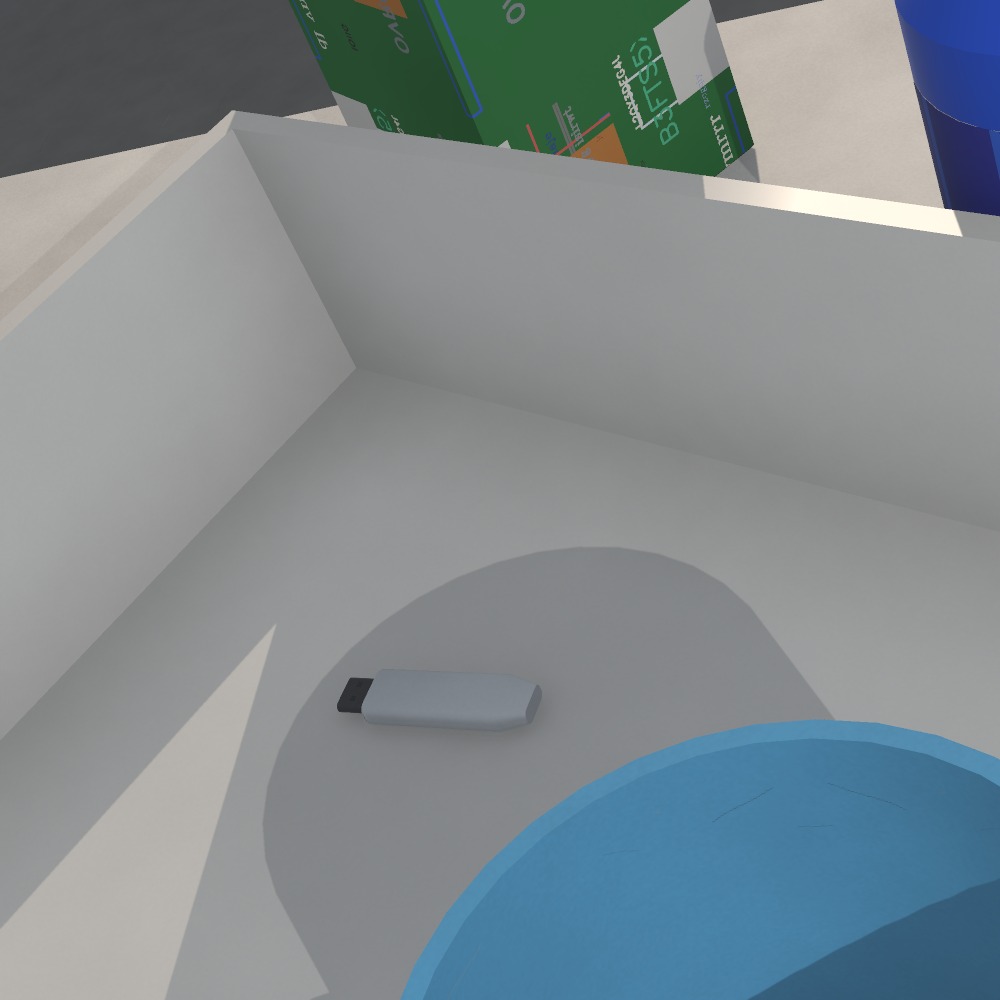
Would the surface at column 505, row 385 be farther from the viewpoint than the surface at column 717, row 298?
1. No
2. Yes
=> 2.
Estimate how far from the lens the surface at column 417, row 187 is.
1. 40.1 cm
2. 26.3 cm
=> 1.
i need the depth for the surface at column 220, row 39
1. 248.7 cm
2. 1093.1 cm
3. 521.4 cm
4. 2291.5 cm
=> 1.
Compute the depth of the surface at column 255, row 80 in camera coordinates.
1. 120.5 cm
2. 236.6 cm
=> 2.
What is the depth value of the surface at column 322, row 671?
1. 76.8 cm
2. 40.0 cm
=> 2.
